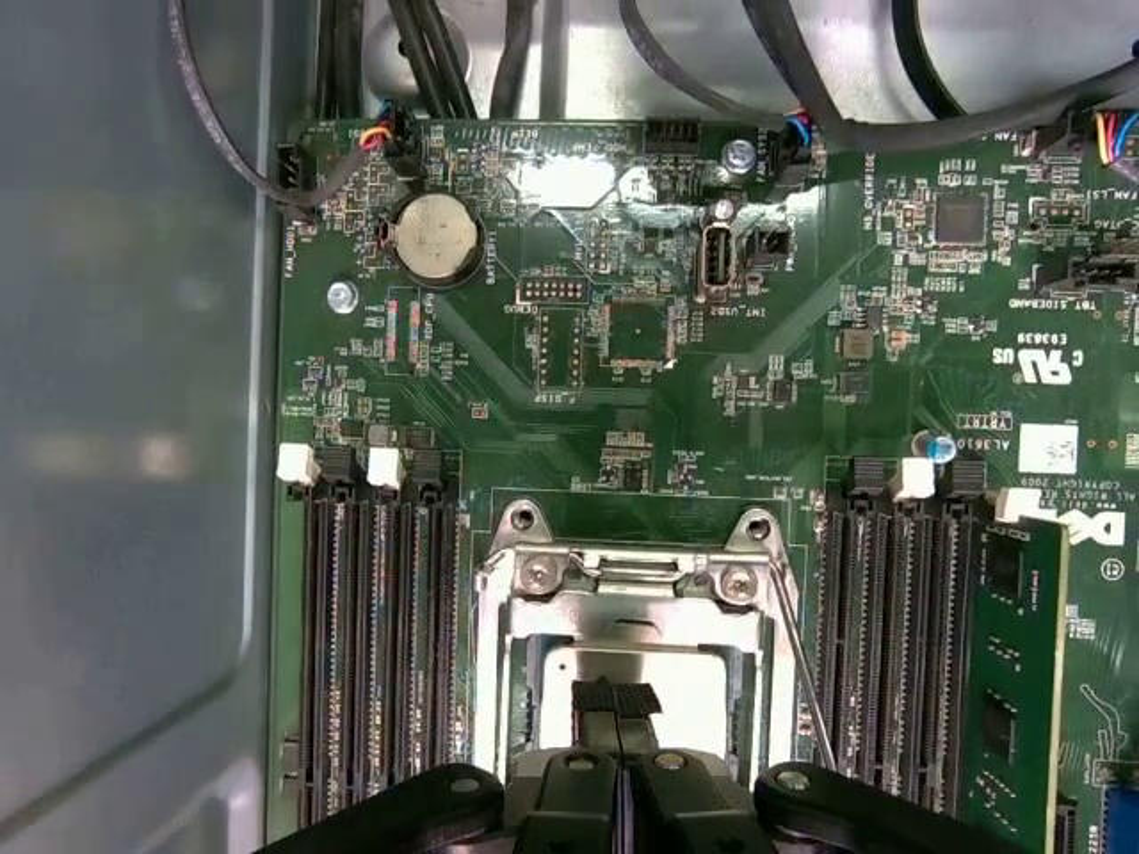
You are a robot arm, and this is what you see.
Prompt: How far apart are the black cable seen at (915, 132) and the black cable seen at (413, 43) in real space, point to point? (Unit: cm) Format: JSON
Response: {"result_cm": 12.5}

